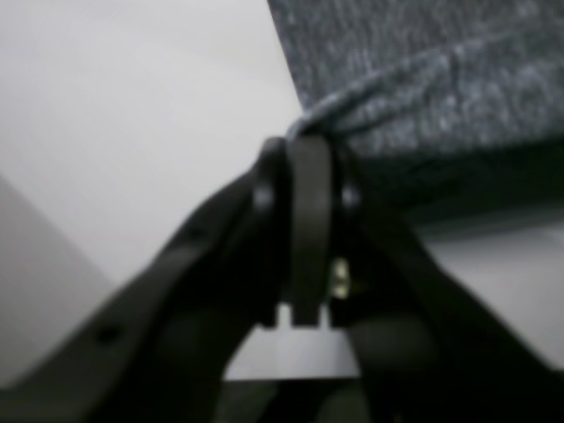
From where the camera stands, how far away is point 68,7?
216mm

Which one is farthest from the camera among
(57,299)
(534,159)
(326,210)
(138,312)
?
(57,299)

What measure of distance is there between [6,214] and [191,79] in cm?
14.8

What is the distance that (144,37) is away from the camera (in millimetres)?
206

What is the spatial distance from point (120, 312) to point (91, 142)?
0.187m

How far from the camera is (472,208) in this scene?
0.156m

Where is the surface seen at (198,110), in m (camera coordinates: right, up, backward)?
(-0.038, 0.046, -0.206)

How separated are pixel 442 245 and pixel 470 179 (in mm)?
33

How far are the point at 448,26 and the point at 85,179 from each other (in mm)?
189

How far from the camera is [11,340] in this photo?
0.297 meters

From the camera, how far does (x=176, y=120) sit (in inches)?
8.32

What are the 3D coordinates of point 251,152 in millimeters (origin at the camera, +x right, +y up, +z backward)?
(-13, 26, -201)

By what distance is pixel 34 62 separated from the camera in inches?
9.12

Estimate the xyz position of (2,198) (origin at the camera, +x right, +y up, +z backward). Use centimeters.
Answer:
(-16.0, 0.8, -26.4)

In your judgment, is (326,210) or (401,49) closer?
(326,210)

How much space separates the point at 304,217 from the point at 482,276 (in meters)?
0.107

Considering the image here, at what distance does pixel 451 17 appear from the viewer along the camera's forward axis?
14.9 centimetres

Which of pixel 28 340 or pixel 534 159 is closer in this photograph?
pixel 534 159

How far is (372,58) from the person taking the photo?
0.543ft

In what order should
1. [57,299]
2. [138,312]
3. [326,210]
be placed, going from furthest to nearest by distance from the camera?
[57,299] → [326,210] → [138,312]

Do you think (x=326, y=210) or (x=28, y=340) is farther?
(x=28, y=340)

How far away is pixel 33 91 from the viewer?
237 mm

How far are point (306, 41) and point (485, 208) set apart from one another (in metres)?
0.092
